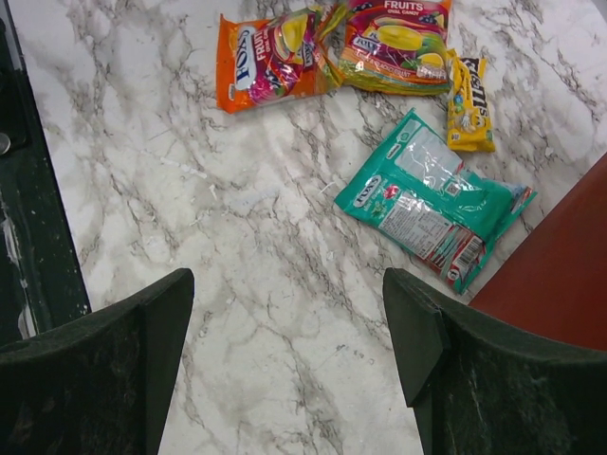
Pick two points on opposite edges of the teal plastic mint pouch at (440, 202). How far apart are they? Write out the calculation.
Real size ~ 16.0 cm
Edge pixels: (372, 153), (495, 241)
Size in the image = sqrt((495 - 372)**2 + (241 - 153)**2) = 151 px
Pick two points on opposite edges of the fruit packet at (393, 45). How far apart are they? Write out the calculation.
Real size ~ 11.5 cm
Edge pixels: (346, 45), (445, 47)
Size in the image = sqrt((445 - 346)**2 + (47 - 45)**2) = 99 px
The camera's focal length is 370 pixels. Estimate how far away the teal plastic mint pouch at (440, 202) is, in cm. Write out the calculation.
Distance from the camera = focal length * real size / size in the image = 370 * 16.0 / 151 = 39.2 cm
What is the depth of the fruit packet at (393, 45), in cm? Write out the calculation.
Distance from the camera = focal length * real size / size in the image = 370 * 11.5 / 99 = 43.0 cm
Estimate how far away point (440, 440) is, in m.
0.092
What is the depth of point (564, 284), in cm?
22.9
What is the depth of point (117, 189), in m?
0.446
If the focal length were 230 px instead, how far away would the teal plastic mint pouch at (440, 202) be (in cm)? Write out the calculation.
Distance from the camera = focal length * real size / size in the image = 230 * 16.0 / 151 = 24.4 cm
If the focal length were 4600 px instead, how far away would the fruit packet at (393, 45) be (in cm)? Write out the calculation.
Distance from the camera = focal length * real size / size in the image = 4600 * 11.5 / 99 = 534.3 cm
